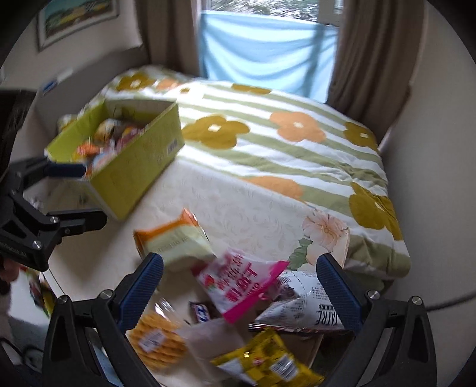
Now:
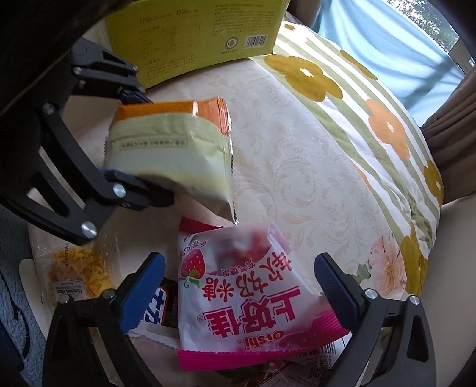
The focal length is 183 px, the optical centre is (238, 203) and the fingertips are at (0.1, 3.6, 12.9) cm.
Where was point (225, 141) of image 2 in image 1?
[199, 229]
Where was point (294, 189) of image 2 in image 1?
[237, 226]
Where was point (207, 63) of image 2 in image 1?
[153, 177]
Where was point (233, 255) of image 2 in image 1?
[222, 268]
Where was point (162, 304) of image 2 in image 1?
[206, 311]
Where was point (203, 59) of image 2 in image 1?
[151, 178]
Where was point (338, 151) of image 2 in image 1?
[252, 188]
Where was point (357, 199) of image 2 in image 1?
[277, 207]
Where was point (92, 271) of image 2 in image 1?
[162, 321]
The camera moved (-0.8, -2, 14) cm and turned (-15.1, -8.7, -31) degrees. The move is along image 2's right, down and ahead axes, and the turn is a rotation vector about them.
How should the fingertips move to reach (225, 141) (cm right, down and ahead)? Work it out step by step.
In image 1: (199, 229)
Lens distortion: too large to triangulate
Estimated depth ≈ 11.3 cm
Right of the camera ≈ -0.8 cm
Down from the camera ≈ -4.0 cm
From the fingertips = (right, down, depth) − fingertips = (-0.8, -4.0, 11.3) − (0.1, 3.6, 12.9) = (-0.9, -7.6, -1.6) cm
Between the fingers? no
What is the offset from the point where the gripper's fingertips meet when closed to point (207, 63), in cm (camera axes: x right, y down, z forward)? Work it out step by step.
In image 1: (153, 177)
Lens distortion: too large to triangulate
Estimated depth ≈ 19.0 cm
Right of the camera ≈ -4.2 cm
Down from the camera ≈ -18.7 cm
From the fingertips = (right, down, depth) − fingertips = (-4.2, -18.7, 19.0) − (0.1, 3.6, 12.9) = (-4.3, -22.3, 6.1) cm
Between the fingers? no
